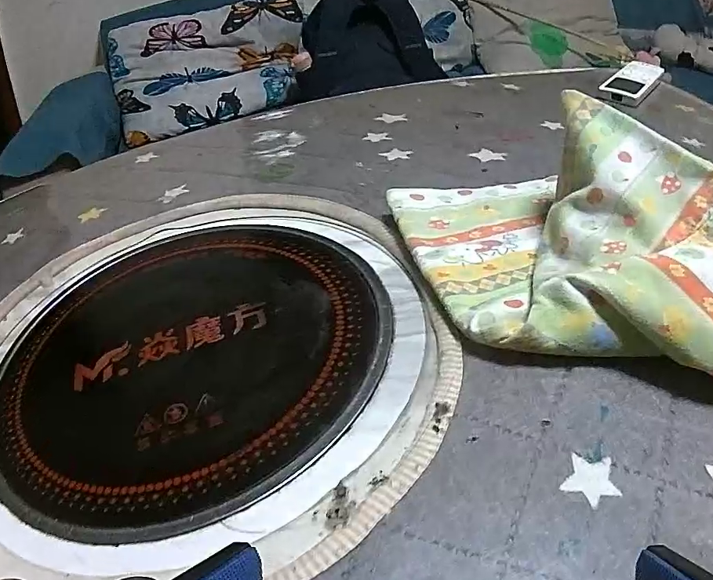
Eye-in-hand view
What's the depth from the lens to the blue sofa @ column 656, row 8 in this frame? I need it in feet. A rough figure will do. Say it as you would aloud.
six feet
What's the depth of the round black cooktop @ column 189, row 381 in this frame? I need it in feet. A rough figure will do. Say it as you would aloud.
one foot
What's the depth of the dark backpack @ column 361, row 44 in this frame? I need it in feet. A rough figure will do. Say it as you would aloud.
five feet
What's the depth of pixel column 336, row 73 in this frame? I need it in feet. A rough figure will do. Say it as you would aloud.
five feet
